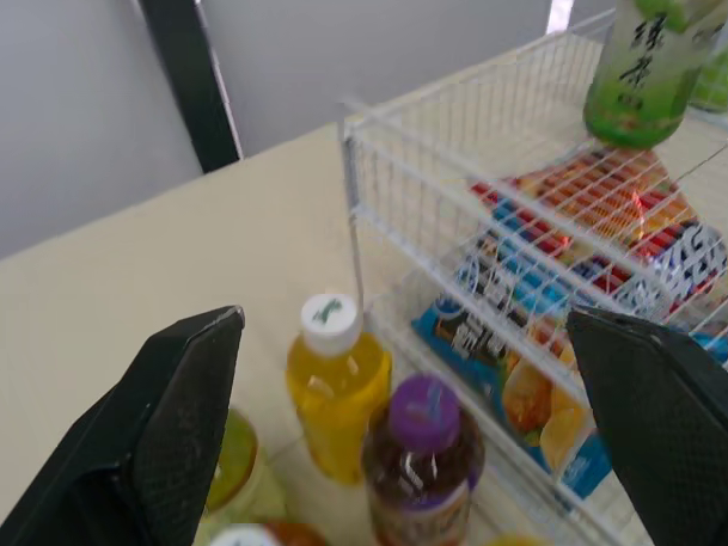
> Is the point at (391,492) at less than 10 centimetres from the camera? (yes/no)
No
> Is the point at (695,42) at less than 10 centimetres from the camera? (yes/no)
No
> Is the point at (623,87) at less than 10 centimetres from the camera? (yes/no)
No
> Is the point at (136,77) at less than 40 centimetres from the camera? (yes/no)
No
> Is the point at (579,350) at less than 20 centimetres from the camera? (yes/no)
Yes
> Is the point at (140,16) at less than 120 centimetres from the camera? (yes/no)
Yes
